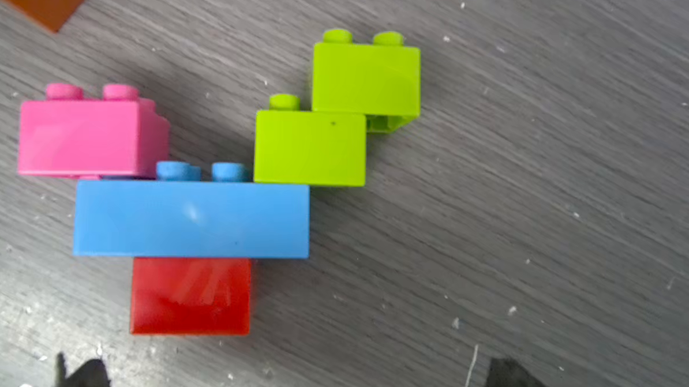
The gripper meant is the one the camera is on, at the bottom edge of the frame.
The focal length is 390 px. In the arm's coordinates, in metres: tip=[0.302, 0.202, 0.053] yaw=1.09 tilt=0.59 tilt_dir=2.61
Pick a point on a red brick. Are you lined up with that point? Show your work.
Red brick: at (191, 295)
Where the gripper would land: (313, 328)
Offset right in the image ≈ -0.034 m
Offset up in the image ≈ 0.016 m
Image right, in the arm's axes = (cos(yaw), sin(yaw)) = (cos(1.09), sin(1.09)) = (0.462, 0.887)
Image up, in the arm's axes = (-sin(yaw), cos(yaw)) = (-0.887, 0.462)
Move = offset right * image right + offset up * image up = -0.034 * (0.462, 0.887) + 0.016 * (-0.887, 0.462) = (-0.030, -0.023) m
Target = tip + move = (0.302, 0.202) + (-0.030, -0.023) = (0.272, 0.179) m
Distance to move = sqrt((-0.030)^2 + (-0.023)^2) = 0.038 m
Lined up (within 0.02 m)? 0.038 >= 0.02, so no
